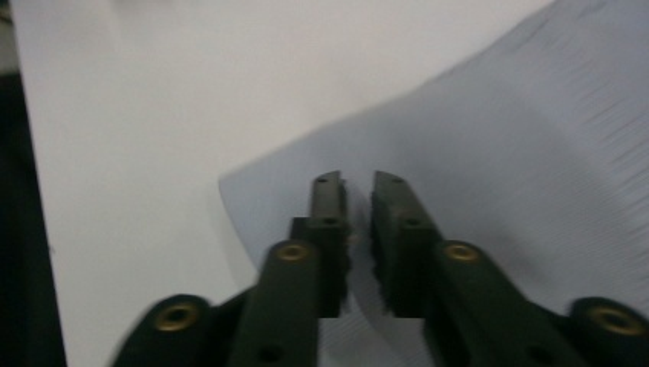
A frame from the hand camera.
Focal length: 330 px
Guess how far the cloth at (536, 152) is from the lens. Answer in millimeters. 145 millimeters.
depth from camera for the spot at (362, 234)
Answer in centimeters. 13.2 centimeters.
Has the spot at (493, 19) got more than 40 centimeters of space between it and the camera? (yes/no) No.
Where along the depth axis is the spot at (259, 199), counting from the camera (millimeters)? 158 millimeters.
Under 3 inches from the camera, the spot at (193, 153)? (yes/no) No.
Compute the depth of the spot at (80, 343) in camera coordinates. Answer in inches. 5.8 inches.
